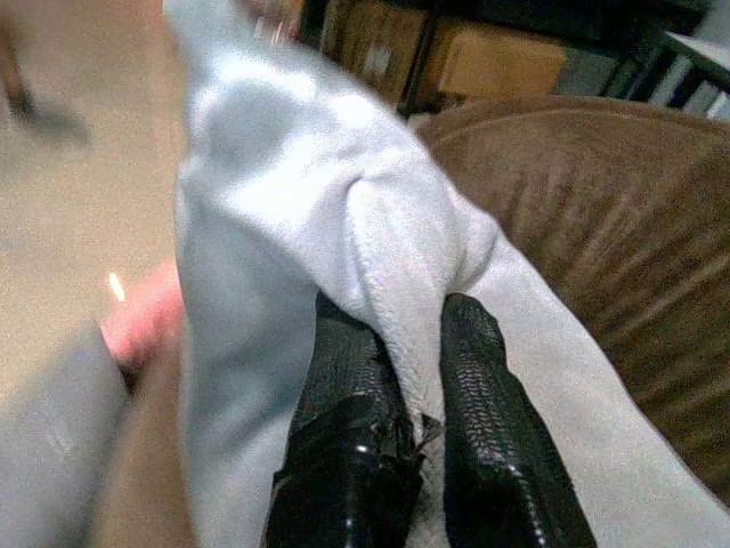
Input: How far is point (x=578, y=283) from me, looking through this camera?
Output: 20.9 in
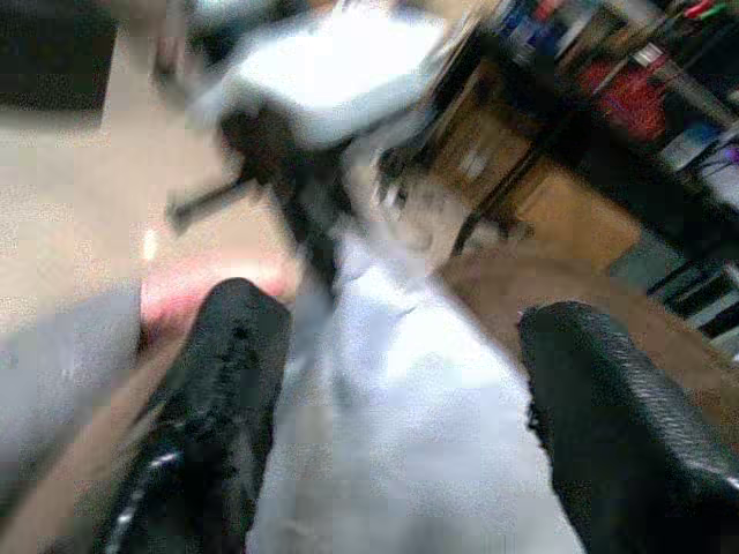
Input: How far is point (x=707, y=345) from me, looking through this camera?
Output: 22.5 in
